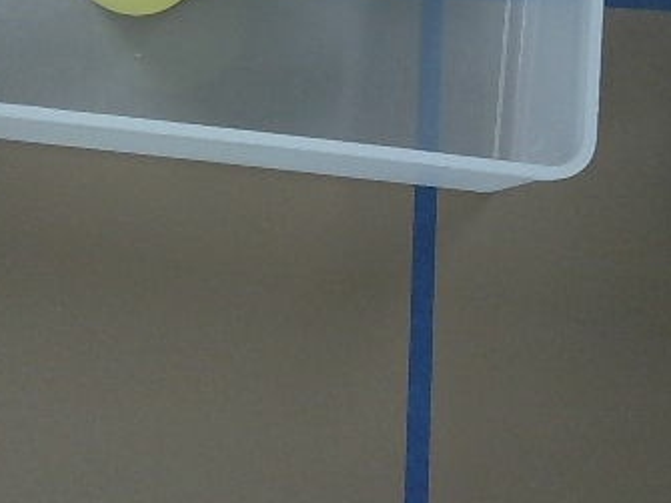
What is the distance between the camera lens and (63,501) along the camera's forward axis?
1.285ft

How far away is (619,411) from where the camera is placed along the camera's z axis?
39.6cm

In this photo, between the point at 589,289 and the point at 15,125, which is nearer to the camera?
the point at 15,125

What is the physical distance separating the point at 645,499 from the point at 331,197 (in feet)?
0.601

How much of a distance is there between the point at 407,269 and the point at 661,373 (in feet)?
0.386

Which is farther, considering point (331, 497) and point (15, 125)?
point (331, 497)

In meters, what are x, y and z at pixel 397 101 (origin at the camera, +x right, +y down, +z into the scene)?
(0.027, -0.066, 0.404)

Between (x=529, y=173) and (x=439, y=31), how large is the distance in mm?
125

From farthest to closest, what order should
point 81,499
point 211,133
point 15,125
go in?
point 81,499 > point 15,125 > point 211,133

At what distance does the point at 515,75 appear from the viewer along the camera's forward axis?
40.4 cm

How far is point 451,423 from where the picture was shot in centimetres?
39.5

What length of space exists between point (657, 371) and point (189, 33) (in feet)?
0.819

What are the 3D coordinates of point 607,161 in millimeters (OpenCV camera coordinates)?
(120, -40, 403)

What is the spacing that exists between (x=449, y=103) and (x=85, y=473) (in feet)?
0.709

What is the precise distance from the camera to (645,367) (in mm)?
397

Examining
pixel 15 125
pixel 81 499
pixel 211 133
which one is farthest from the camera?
pixel 81 499

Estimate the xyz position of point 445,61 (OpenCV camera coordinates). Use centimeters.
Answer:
(4.9, -8.4, 40.5)

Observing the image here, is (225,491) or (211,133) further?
(225,491)

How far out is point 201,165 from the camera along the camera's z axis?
1.316 ft

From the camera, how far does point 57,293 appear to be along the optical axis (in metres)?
0.397

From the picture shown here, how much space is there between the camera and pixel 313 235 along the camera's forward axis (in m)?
0.400

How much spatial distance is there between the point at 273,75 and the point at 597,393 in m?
0.195

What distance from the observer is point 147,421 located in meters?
0.394
